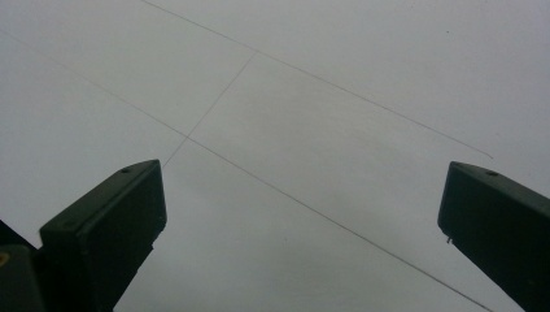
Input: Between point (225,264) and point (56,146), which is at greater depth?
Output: point (56,146)
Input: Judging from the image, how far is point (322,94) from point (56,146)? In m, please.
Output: 0.199
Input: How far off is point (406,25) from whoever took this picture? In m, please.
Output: 0.239
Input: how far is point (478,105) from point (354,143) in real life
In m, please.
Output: 0.098
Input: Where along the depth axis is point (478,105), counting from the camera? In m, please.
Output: 0.205
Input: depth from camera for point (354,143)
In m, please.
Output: 0.197
